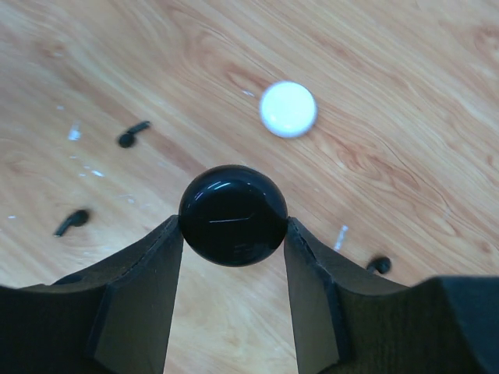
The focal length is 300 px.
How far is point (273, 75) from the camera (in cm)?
28.5
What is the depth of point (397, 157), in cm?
28.1
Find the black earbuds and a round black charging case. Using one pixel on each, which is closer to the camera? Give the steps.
Black earbuds: at (133, 133), depth: about 26.7 cm
Round black charging case: at (232, 214), depth: about 12.7 cm
Comparison: 12.7 < 26.7
Answer: round black charging case
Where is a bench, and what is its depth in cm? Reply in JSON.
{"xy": [405, 179], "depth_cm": 27.8}
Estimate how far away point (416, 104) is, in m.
0.289
